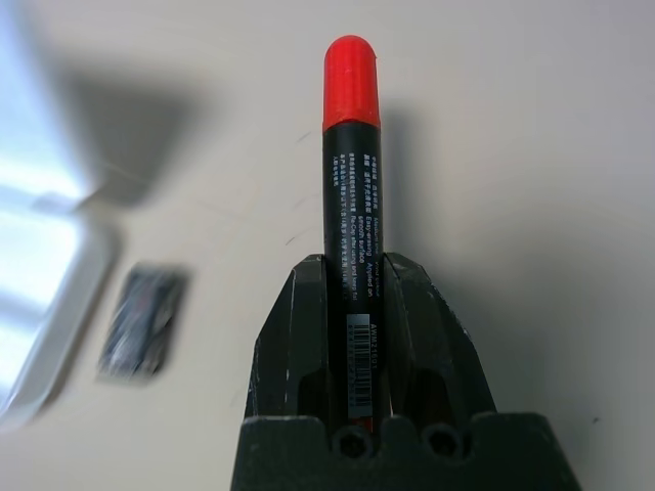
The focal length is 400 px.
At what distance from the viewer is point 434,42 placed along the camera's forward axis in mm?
188

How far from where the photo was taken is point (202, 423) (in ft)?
0.50

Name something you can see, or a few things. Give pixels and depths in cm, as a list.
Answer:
- red marker (350, 184): 11.4 cm

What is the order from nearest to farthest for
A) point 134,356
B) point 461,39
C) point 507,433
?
point 507,433 → point 134,356 → point 461,39

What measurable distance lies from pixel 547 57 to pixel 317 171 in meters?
0.12

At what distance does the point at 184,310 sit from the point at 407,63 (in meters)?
0.15

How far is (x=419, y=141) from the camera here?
0.17m

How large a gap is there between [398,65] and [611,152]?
0.319 ft

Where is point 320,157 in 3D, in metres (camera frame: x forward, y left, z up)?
(0.178, 0.000, 0.039)

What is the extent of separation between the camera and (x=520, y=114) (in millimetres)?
172

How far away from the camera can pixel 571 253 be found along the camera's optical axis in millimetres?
152

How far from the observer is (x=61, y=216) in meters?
0.18

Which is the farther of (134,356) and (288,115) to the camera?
(288,115)

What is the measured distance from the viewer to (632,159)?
16.0 cm

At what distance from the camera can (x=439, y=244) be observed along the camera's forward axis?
160mm

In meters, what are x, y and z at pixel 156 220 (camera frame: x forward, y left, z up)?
(0.181, 0.074, 0.011)

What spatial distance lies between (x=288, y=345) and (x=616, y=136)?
16.4cm

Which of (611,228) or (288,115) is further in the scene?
(288,115)
